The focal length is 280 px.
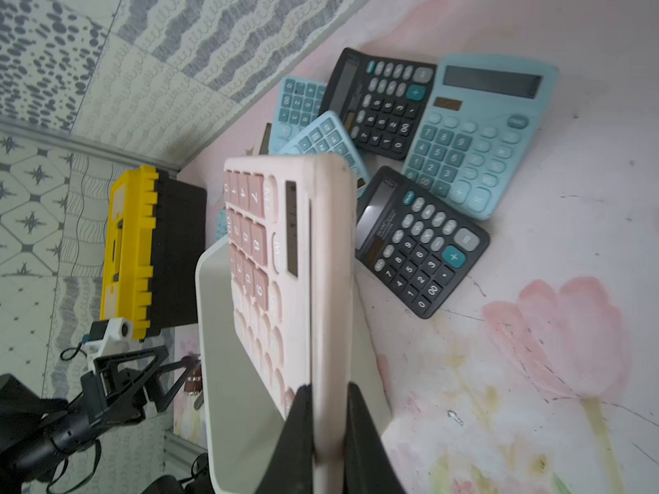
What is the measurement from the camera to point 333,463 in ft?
0.241

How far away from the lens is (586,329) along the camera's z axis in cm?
25.0

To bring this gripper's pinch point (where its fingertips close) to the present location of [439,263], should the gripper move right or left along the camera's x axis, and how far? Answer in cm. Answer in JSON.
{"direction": "right", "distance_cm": 12.4}

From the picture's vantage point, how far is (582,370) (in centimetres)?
25.0

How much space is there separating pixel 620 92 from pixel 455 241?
181mm

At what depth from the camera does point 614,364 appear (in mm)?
237

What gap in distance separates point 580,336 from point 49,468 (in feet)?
2.021

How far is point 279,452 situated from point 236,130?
28.33 inches

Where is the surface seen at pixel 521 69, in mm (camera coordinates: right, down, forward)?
(183, -158, 264)

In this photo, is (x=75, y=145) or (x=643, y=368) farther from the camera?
(x=75, y=145)

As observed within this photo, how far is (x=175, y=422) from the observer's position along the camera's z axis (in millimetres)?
737

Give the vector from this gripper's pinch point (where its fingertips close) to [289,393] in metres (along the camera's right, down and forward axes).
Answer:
(-0.014, 0.004, 0.011)

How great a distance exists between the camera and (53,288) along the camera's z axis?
64.7 centimetres

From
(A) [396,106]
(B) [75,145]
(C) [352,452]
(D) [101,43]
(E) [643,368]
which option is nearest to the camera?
(C) [352,452]

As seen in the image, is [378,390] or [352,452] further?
[378,390]

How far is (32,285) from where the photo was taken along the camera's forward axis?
2.038ft

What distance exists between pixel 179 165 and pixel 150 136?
15.1 cm

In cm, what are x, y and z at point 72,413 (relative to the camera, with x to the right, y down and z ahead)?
(-33.2, 20.0, 35.5)

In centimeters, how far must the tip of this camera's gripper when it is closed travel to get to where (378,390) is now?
29.3

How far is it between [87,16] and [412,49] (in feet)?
1.754

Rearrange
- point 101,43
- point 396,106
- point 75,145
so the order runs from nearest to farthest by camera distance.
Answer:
1. point 396,106
2. point 101,43
3. point 75,145

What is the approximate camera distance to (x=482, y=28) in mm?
327

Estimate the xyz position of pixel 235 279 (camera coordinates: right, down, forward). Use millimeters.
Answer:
(-69, 22, 201)

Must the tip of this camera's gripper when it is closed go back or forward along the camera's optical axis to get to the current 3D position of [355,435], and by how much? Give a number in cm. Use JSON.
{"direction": "back", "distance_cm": 2.5}

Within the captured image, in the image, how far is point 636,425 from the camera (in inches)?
8.95

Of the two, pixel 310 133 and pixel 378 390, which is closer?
pixel 378 390

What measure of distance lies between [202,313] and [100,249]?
1.805 ft
